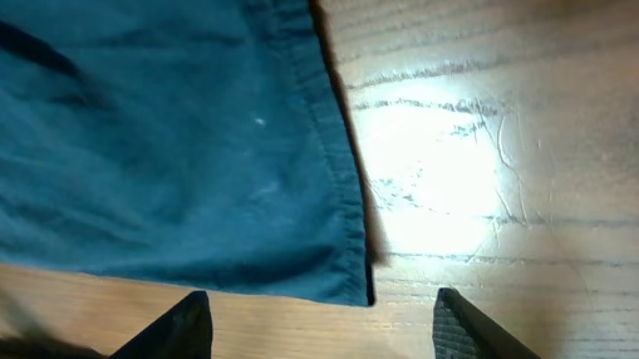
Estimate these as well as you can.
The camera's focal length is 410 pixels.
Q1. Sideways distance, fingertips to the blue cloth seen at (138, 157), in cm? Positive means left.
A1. 10.5

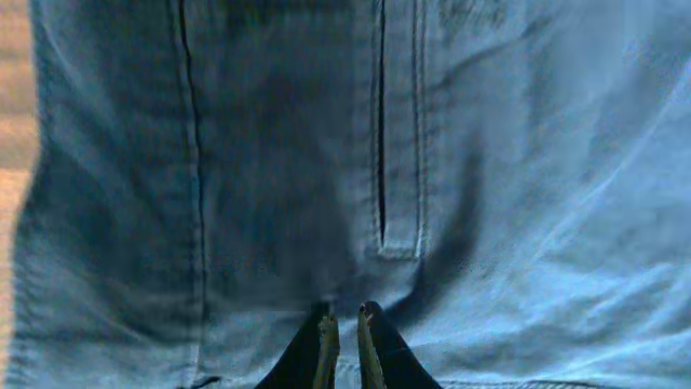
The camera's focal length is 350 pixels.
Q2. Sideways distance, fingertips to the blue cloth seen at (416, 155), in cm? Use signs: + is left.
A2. -2.1

